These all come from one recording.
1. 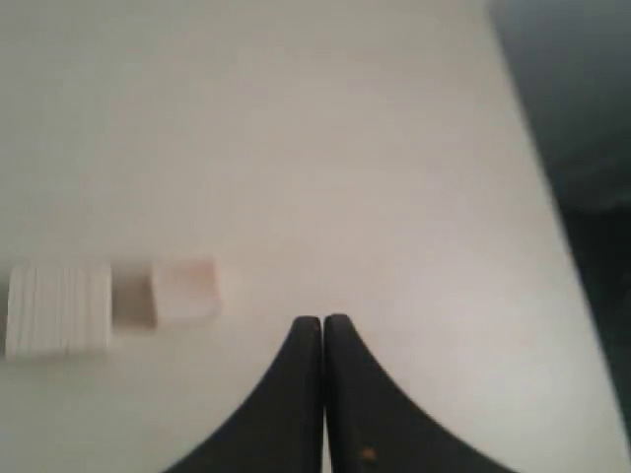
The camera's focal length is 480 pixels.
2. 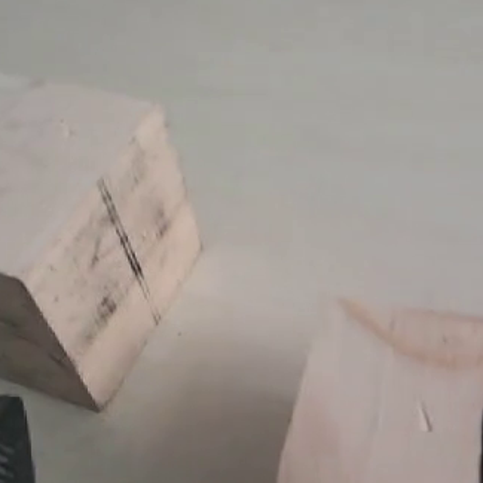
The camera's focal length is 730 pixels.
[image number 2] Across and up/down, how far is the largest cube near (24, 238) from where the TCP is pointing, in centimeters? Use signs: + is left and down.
6.2, -0.1
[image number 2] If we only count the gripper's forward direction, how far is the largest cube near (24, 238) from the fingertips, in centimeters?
9.4
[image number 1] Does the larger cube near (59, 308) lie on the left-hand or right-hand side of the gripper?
left
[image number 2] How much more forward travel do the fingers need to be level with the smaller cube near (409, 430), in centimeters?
4.1
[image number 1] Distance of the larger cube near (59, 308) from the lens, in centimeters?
27.2
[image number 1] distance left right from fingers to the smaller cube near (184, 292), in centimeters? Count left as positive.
7.7
